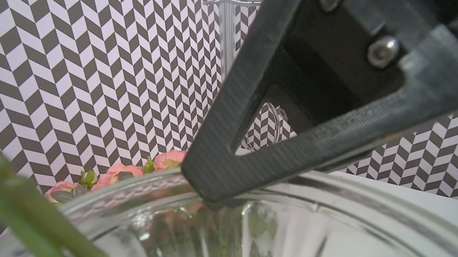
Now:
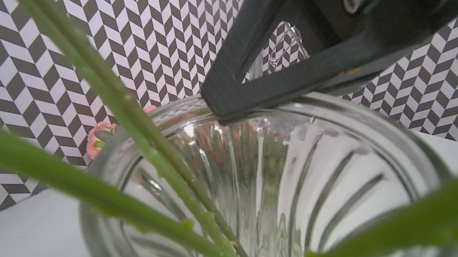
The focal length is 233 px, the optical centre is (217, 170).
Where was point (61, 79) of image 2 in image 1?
[17, 139]
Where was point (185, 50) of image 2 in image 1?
[159, 110]
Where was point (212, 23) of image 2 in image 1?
[186, 86]
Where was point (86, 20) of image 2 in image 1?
[54, 81]
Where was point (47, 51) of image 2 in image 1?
[4, 111]
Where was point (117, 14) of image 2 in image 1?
[88, 76]
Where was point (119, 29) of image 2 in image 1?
[89, 90]
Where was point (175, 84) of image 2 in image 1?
[147, 141]
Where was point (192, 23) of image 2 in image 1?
[166, 86]
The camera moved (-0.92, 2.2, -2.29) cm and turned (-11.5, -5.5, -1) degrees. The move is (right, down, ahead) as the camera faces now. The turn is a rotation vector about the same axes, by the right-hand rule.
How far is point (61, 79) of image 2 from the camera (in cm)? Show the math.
In image 1: (17, 139)
Lens distortion: small, but non-square pixels can throw off triangulation
Depth ≈ 41.4 cm
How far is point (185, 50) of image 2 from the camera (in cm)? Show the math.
In image 1: (159, 110)
Lens distortion: small, but non-square pixels can throw off triangulation
Depth ≈ 59.2 cm
